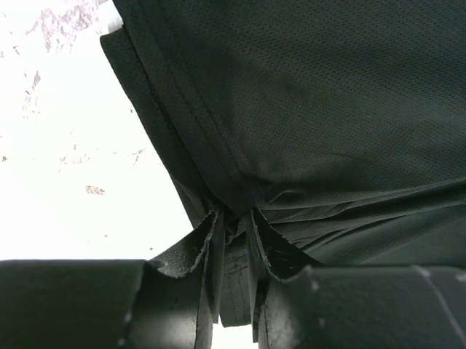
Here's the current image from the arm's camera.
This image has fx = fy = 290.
What lateral offset separates the black cloth at x=314, y=113 from the gripper's fingertips, in inches? Tell me briefly.
Answer: That's 1.4 inches to the right.
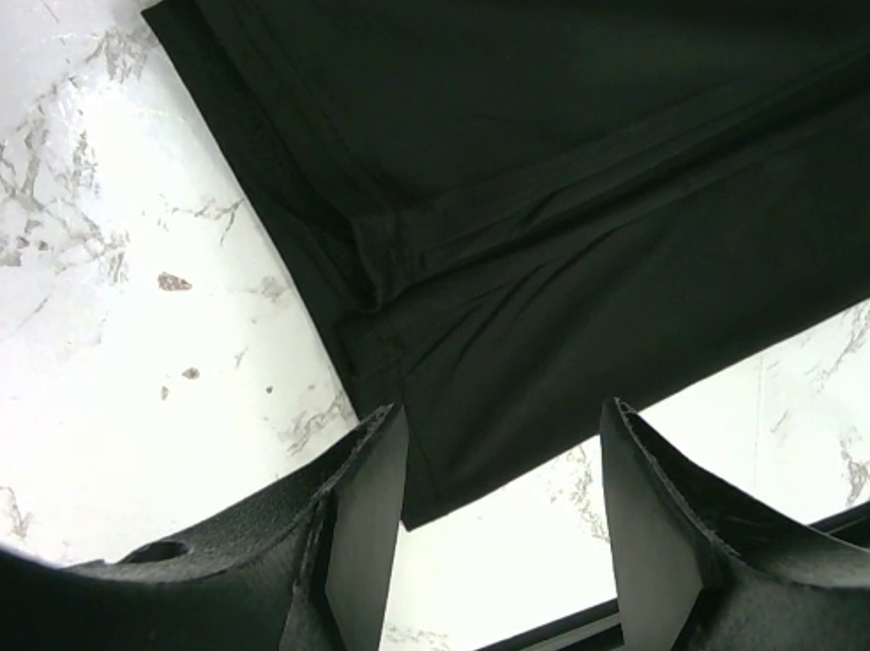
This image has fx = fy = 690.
What lateral offset separates the cloth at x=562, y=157 from the gripper's fingertips, in inches? Tell me briefly.
Answer: That's 0.9 inches to the right.
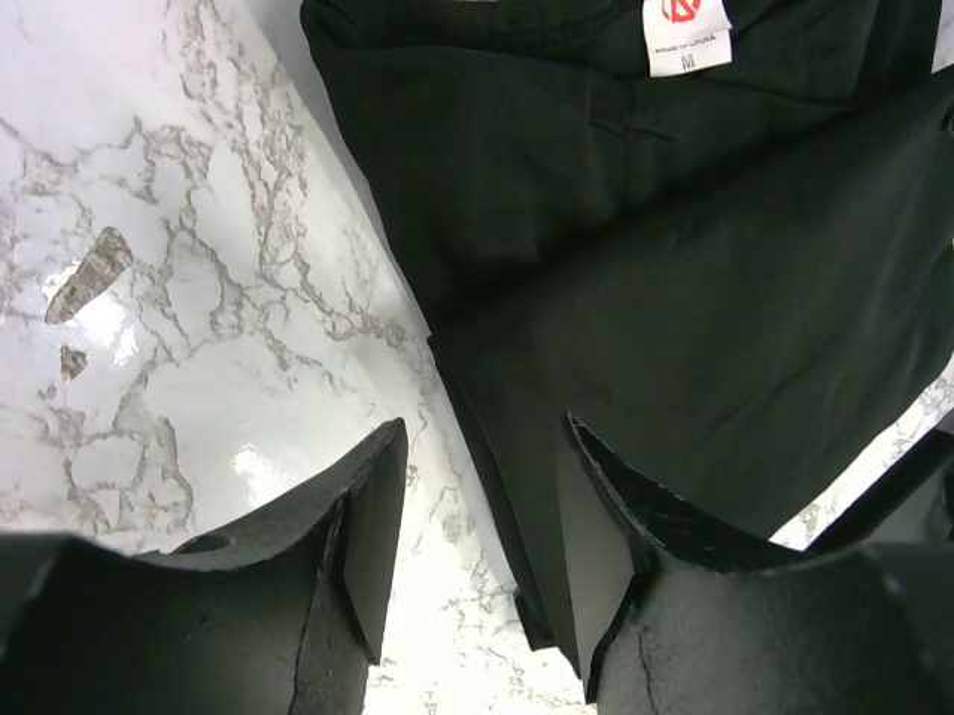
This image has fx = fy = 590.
What lateral offset separates the white neck label from the gripper's fingertips, in inches? Tell me briefly.
Answer: That's 2.6 inches to the right.
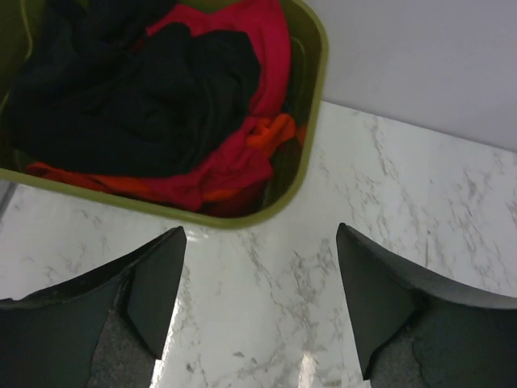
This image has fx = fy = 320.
What lateral offset separates the black cloth at x=98, y=107 from the gripper's fingertips, in inches? Tell me briefly.
Answer: That's 6.5 inches to the left.
